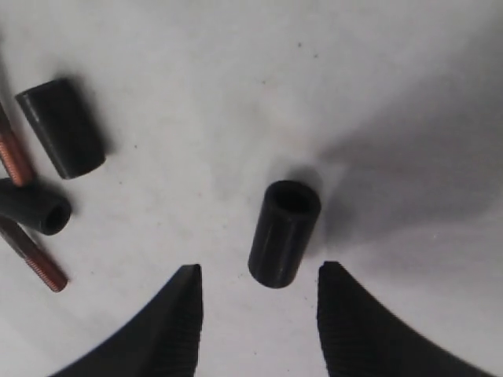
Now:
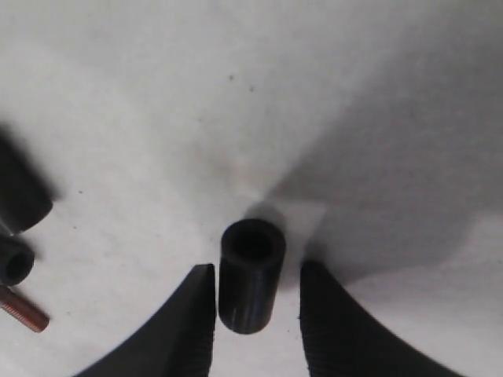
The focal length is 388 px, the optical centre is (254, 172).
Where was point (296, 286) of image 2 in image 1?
[321, 251]
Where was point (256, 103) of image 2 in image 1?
[317, 70]
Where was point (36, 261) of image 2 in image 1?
[72, 215]
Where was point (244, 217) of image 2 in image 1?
[284, 178]
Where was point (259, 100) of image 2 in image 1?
[320, 68]
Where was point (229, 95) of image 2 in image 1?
[293, 61]
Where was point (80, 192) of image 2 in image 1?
[135, 146]
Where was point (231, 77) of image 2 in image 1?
[299, 44]
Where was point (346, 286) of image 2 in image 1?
[368, 252]
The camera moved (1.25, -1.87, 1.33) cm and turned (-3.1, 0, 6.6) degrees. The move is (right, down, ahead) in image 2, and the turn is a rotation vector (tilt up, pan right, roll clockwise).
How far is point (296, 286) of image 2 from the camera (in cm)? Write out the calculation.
Match in image 1: (321, 251)
Lens distortion: small
With the camera's turn undone = (321, 251) rotated by (3.1, 0, -6.6) degrees = (328, 221)
Parallax in y = 221 − 286 = -65 px
Pixels from centre = 221 − 172 = 49 px
Depth = (focal length × move down − pixels from centre × move ahead) ÷ parallax = (388 × (-1.87) − 49 × 1.33) ÷ (-65) = (-725.56 − 65.17) ÷ (-65) = -790.73 ÷ (-65) = 12.2 cm
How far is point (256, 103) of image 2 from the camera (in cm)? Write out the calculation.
Match in image 1: (317, 70)
Lens distortion: small
With the camera's turn undone = (317, 70) rotated by (3.1, 0, -6.6) degrees = (304, 41)
Parallax in y = 41 − 103 = -62 px
Pixels from centre = 41 − 172 = -131 px
Depth = (focal length × move down − pixels from centre × move ahead) ÷ parallax = (388 × (-1.87) − (-131) × 1.33) ÷ (-62) = (-725.56 − (-174.23)) ÷ (-62) = -551.33 ÷ (-62) = 8.9 cm
